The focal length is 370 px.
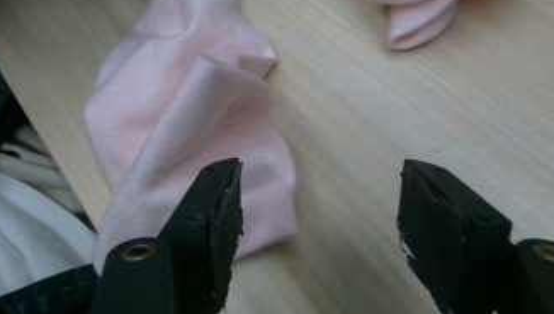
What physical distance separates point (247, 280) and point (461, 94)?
10.6cm

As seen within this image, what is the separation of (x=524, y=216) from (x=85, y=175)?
0.169 m

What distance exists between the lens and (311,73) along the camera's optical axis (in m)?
0.155

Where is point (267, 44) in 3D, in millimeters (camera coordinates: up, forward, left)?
(48, 160, 4)

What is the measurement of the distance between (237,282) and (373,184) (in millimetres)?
60

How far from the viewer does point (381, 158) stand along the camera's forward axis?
0.136 metres

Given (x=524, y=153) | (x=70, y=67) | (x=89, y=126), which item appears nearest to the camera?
(x=524, y=153)

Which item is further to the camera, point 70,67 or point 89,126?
point 70,67

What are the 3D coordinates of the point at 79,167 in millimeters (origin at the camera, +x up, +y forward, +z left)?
(-4, 162, 85)

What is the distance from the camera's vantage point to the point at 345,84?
15.0 cm

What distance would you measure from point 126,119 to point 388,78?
0.106 m

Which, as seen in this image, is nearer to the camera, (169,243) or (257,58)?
(169,243)

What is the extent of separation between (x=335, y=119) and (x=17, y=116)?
199 millimetres

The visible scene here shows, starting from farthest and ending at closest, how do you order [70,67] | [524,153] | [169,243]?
[70,67] → [524,153] → [169,243]

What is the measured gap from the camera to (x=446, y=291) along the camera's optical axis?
6.8 cm

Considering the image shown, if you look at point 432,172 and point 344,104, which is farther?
point 344,104

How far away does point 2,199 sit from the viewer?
0.702ft

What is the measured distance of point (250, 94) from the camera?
136 mm

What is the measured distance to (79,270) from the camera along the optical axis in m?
0.175

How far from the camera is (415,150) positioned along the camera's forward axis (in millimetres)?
134

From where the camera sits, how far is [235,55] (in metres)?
0.155

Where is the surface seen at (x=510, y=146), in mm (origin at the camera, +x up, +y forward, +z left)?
(4, 128, -83)

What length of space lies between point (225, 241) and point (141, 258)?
0.059 feet
